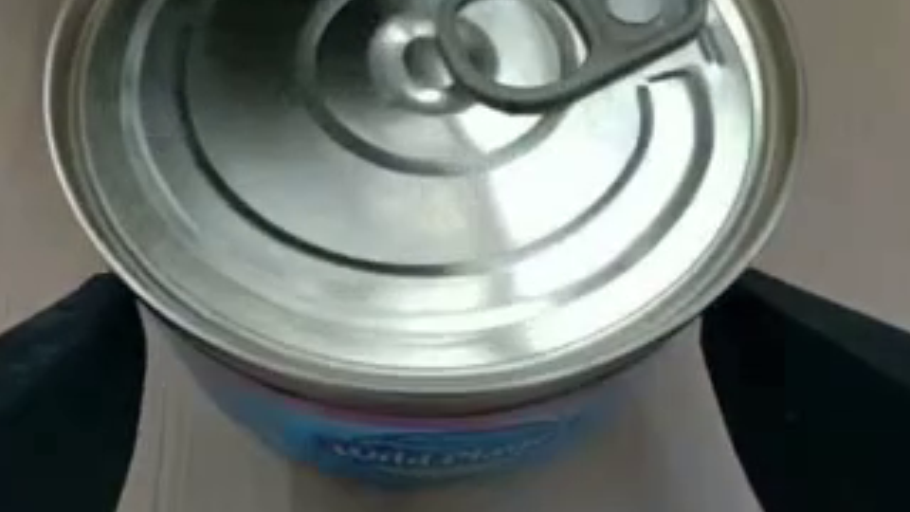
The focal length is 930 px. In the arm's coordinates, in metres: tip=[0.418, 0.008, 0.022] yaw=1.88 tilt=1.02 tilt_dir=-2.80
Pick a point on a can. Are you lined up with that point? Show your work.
Can: pixel (427, 81)
Going straight down, the gripper lands at: (420, 328)
Offset right in the picture ≈ 0.002 m
Offset up in the picture ≈ 0.022 m
Picture right, in the arm's axes = (cos(yaw), sin(yaw)) = (cos(1.88), sin(1.88)) = (-0.304, 0.953)
Picture up, in the arm's axes = (-sin(yaw), cos(yaw)) = (-0.953, -0.304)
Move = offset right × picture right + offset up × picture up = 0.002 × (-0.304, 0.953) + 0.022 × (-0.953, -0.304) = (-0.022, -0.005) m
Goal = tip + move = (0.418, 0.008) + (-0.022, -0.005) = (0.396, 0.003) m
Distance to move = √((-0.022)² + (-0.005)²) = 0.023 m
Lined up (within 0.02 m)? 0.023 ≥ 0.02, so no
